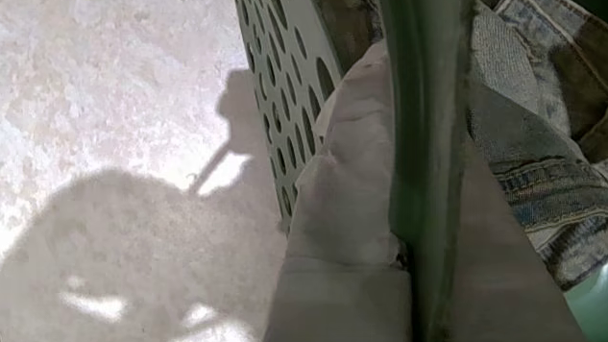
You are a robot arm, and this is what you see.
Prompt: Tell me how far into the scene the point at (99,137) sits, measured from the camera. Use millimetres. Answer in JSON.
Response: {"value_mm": 433}

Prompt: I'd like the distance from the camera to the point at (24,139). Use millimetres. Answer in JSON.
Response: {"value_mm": 432}

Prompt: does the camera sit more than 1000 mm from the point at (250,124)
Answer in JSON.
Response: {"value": false}

